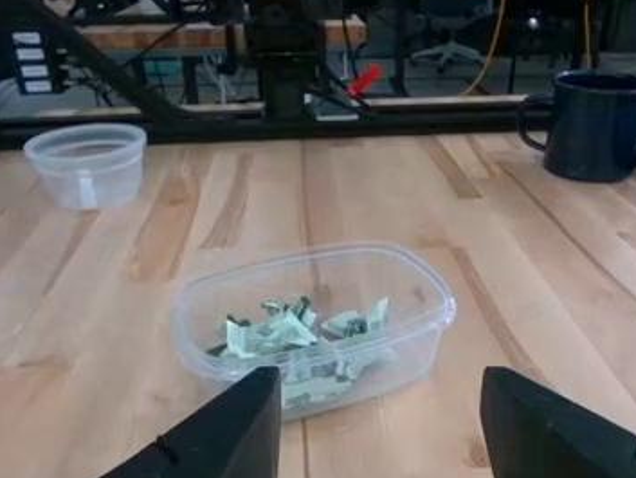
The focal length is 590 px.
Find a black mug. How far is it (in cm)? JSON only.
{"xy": [600, 103], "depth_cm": 54.4}
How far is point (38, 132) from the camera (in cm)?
67.8
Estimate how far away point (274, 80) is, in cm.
67.7
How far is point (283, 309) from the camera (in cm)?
34.1
